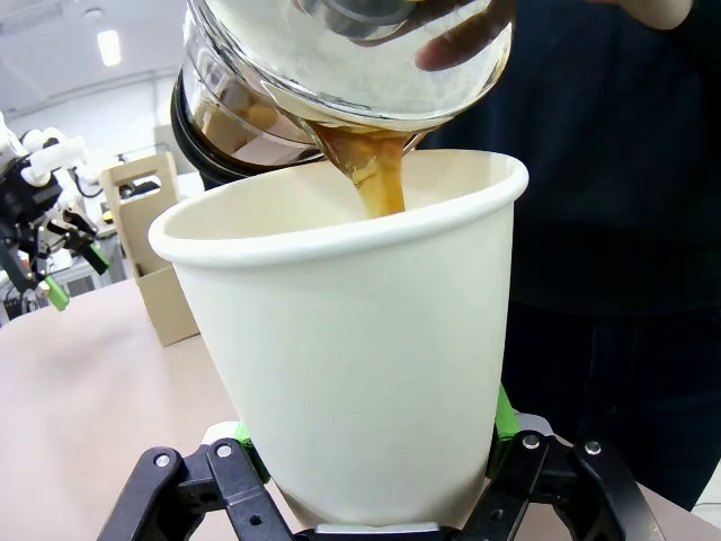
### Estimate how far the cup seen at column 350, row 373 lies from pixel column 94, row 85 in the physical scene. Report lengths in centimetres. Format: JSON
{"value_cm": 643.5}

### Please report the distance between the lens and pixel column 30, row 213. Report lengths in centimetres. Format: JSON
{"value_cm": 34.4}

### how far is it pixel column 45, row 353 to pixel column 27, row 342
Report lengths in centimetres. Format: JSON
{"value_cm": 10.4}

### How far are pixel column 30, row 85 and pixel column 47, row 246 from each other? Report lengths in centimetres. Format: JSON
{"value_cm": 526.2}

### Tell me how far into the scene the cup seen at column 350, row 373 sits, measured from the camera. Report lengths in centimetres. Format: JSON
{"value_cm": 6.8}

